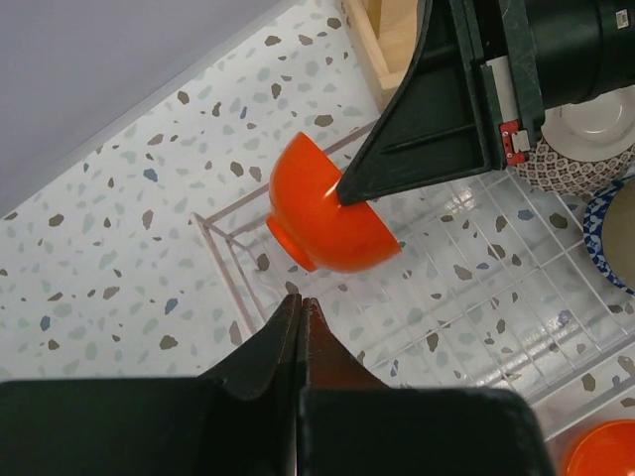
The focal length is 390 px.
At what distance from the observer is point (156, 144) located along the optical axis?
456 millimetres

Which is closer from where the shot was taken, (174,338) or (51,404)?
(51,404)

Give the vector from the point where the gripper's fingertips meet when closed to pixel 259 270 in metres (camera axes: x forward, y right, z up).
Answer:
(0.263, -0.060, -0.007)

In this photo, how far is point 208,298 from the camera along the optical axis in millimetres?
411

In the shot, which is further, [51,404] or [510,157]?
[510,157]

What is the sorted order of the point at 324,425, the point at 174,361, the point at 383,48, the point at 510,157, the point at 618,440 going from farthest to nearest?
the point at 383,48 > the point at 174,361 > the point at 618,440 > the point at 510,157 > the point at 324,425

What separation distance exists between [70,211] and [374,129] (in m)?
0.407

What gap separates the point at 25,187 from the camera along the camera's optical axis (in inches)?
18.23

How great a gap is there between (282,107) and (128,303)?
0.279 metres

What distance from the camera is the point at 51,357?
41.4 centimetres

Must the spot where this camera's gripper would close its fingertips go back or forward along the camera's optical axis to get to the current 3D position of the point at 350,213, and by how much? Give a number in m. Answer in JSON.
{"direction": "forward", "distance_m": 0.071}

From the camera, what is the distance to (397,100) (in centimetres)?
19.5

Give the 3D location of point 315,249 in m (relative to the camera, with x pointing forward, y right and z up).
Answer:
(0.234, -0.005, -0.005)

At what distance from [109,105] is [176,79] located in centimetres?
8.5

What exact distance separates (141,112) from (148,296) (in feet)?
0.738

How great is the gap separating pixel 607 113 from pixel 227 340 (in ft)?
1.277

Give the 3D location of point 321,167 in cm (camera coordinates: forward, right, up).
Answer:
(22.2, -0.1, 4.2)

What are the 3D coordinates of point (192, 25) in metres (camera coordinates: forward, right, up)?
(0.444, -0.152, 0.251)

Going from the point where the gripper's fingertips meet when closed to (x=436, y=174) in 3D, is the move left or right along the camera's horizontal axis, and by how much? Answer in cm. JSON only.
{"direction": "right", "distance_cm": 6.7}

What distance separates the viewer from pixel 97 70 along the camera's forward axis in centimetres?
41.9

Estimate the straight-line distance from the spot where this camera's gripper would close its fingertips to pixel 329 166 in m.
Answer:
0.100

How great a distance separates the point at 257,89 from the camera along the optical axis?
45.7cm

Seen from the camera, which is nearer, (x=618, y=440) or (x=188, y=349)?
(x=618, y=440)

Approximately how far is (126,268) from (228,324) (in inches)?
5.31

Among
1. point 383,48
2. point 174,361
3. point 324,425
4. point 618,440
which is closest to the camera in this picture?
point 324,425

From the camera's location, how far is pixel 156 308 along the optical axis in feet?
1.358

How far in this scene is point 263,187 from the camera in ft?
1.064
